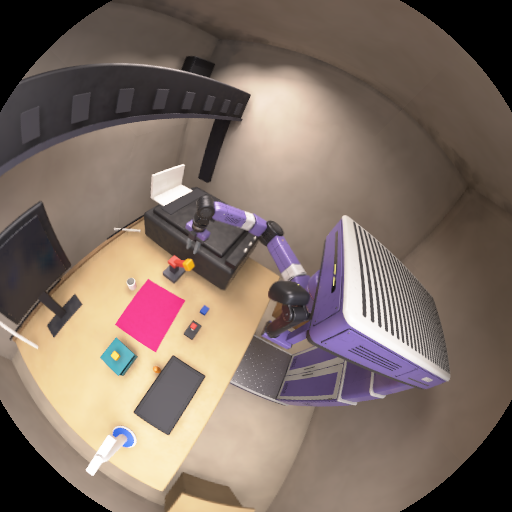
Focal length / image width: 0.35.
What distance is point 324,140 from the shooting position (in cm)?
124.5

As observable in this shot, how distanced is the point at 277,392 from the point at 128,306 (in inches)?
54.11

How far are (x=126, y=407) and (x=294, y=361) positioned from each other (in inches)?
53.58

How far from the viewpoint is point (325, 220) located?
66.92 inches

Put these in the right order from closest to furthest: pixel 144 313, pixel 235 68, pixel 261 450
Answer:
pixel 144 313
pixel 261 450
pixel 235 68

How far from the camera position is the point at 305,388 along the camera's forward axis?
38.25 inches

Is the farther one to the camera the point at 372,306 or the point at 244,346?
the point at 244,346

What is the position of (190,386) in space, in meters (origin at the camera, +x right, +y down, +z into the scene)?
(-0.318, 0.634, 0.655)

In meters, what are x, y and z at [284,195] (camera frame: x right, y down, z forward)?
(0.291, -0.618, 1.722)

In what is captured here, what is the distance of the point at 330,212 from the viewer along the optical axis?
1.63m

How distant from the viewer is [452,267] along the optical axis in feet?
2.61

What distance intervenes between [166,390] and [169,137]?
2215 mm

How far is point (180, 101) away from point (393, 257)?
138.2cm

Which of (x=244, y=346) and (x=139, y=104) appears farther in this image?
(x=244, y=346)

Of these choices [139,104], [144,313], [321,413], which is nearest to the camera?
[139,104]

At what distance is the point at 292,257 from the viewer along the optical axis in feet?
2.44

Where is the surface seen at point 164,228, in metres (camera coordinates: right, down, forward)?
(-0.560, -0.168, 0.976)

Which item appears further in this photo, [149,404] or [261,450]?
[261,450]

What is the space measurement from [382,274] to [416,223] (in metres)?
1.53

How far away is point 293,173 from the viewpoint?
1548mm

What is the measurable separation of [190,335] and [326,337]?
75.1cm

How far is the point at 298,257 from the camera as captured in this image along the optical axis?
6.914 feet

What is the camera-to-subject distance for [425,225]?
1.20m
